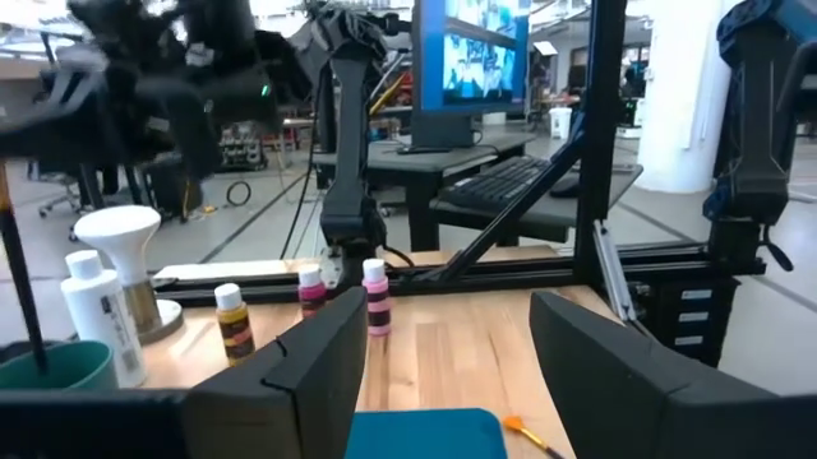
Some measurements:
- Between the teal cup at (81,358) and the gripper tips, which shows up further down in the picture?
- the teal cup at (81,358)
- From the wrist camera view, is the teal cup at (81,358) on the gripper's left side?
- yes
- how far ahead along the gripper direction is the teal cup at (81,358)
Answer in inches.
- 7.3 inches
